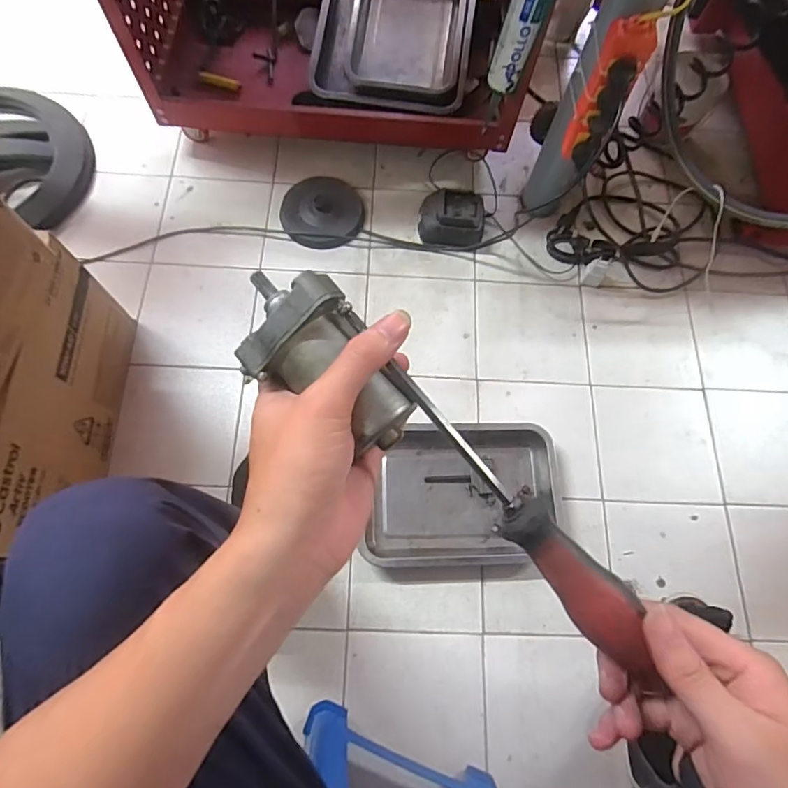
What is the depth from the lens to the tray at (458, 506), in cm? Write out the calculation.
Opposite edges: (374, 504), (558, 503)
Physical size across the line of sight ≈ 29.4 cm
Size in pixels = sqrt((558 - 374)^2 + (504 - 503)^2) = 184 px
Focal length ≈ 490 px
Distance from the camera = focal length * physical size / size in pixels = 490 * 29.4 / 184 = 78.3 cm
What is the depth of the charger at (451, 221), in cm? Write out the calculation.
Opposite edges: (419, 218), (485, 218)
Physical size across the line of sight ≈ 12.4 cm
Size in pixels = 485 - 419 = 66 px
Distance from the camera = focal length * physical size / size in pixels = 490 * 12.4 / 66 = 92.1 cm
